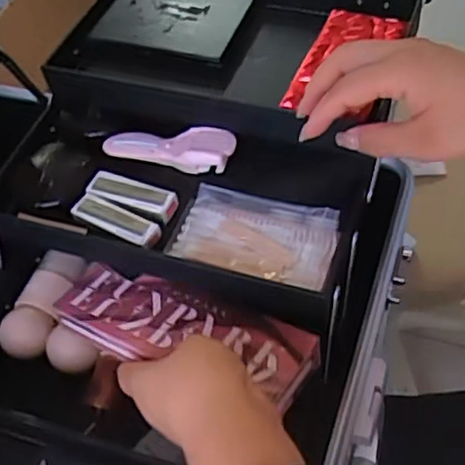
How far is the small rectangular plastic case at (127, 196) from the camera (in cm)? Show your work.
Opposite edges: (94, 177), (176, 211)
Physical size ≈ 6.3 cm
Size in the image = sqrt((176 - 94)^2 + (211 - 177)^2) = 89 px
Focal length ≈ 650 px
Distance = focal length * physical size / size in the image = 650 * 6.3 / 89 = 46.0 cm
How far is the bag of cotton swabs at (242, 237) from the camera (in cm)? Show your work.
Opposite edges: (184, 218), (334, 255)
Physical size ≈ 10.4 cm
Size in the image = sqrt((334 - 184)^2 + (255 - 218)^2) = 154 px
Distance = focal length * physical size / size in the image = 650 * 10.4 / 154 = 43.9 cm
